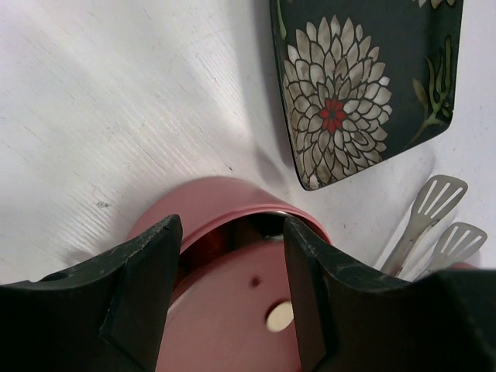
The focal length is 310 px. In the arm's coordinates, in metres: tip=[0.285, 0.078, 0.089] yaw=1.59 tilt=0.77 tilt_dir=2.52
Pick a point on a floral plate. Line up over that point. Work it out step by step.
Floral plate: pixel (367, 67)
Where the gripper would land: (214, 211)
Gap right in the image ≈ 0.163 m
Gap up in the image ≈ 0.083 m
Image right, in the arm's axes = (cos(yaw), sin(yaw)) = (cos(1.59), sin(1.59)) = (-0.019, 1.000)
Image up, in the arm's axes = (-sin(yaw), cos(yaw)) = (-1.000, -0.019)
Move = gap right × image right + gap up × image up = 0.163 × (-0.019, 1.000) + 0.083 × (-1.000, -0.019) = (-0.086, 0.161) m
Goal = tip + move = (0.285, 0.078) + (-0.086, 0.161) = (0.199, 0.239) m
Distance to move = √((-0.086)² + 0.161²) = 0.183 m
Lined up before moving (within 0.02 m)? 0.183 ≥ 0.02, so no
